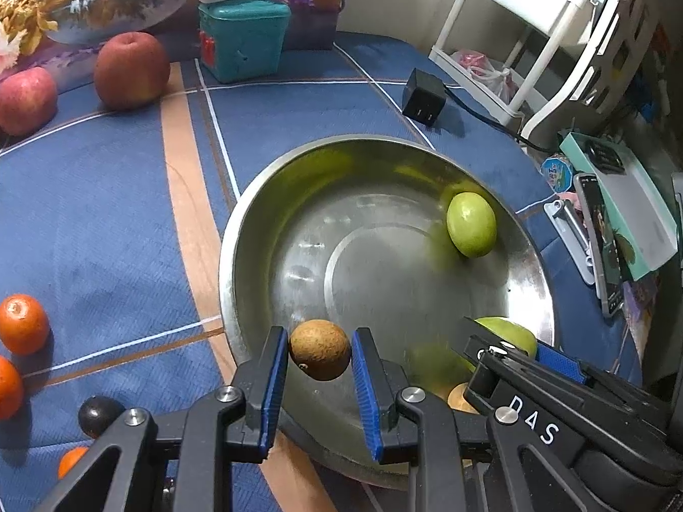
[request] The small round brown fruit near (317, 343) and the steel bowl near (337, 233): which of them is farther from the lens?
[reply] steel bowl
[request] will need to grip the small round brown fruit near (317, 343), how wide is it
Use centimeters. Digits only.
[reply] 2.6
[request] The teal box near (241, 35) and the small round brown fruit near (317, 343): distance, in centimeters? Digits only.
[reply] 28.1
